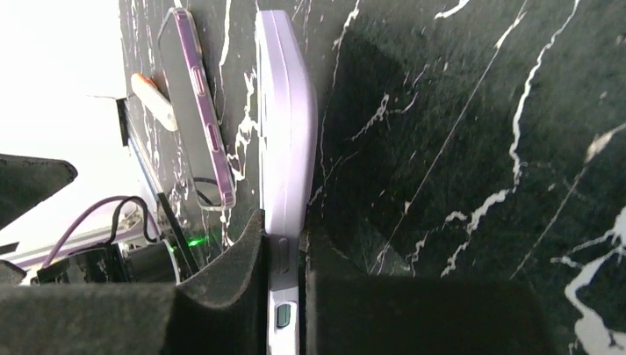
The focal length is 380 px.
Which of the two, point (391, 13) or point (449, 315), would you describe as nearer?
point (449, 315)

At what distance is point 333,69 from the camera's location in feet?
0.50

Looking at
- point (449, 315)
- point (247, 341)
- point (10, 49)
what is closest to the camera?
point (449, 315)

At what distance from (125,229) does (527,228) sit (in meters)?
0.67

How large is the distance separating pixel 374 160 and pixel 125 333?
121mm

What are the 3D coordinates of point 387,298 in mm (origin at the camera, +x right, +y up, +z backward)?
(6, -11, -33)

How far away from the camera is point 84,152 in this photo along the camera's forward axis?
2.177 feet

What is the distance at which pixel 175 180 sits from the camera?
438 millimetres

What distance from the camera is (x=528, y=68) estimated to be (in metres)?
0.09

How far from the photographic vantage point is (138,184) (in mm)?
712

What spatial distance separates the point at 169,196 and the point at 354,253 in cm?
37.6

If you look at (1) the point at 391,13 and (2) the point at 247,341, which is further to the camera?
(1) the point at 391,13

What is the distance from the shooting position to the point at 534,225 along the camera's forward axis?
9.8cm

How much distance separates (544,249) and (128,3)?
1.591 ft

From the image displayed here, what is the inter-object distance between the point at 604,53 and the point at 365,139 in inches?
3.13

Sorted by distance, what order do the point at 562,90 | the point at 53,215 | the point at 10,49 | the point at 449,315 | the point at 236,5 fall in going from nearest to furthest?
the point at 449,315 → the point at 562,90 → the point at 236,5 → the point at 10,49 → the point at 53,215

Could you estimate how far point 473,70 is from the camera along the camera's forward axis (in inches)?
4.04

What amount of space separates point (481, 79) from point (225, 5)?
0.17 metres

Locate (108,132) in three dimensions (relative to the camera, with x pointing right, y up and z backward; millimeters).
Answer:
(-361, 80, -663)

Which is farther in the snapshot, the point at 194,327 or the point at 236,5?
the point at 236,5

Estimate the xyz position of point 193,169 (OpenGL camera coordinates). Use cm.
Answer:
(-10.2, 0.7, -32.3)

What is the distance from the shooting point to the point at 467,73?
0.343 feet

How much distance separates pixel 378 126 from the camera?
13.8 cm
